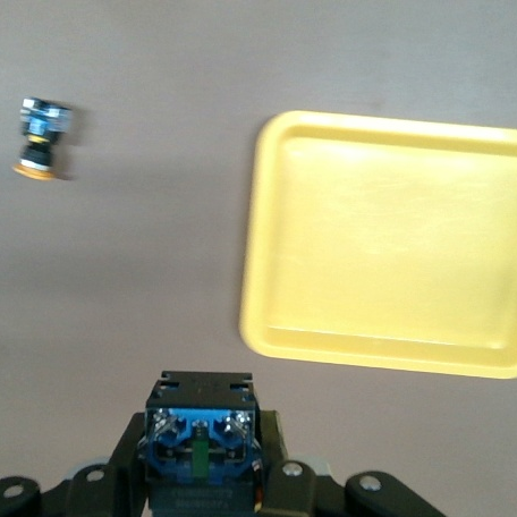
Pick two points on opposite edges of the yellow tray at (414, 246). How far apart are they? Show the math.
Physical size ≈ 26.2 cm
Edge pixels: (406, 368), (428, 122)
Apparent size = √((428 - 406)² + (368 - 122)²) = 247 px
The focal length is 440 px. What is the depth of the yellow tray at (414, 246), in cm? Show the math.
Distance from the camera = focal length × physical size / apparent size = 440 × 26.2 / 247 = 46.7 cm
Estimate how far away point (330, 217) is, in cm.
47.4
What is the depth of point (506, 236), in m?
0.47
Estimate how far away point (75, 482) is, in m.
0.11
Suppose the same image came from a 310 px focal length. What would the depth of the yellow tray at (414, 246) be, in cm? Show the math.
Distance from the camera = focal length × physical size / apparent size = 310 × 26.2 / 247 = 32.9 cm
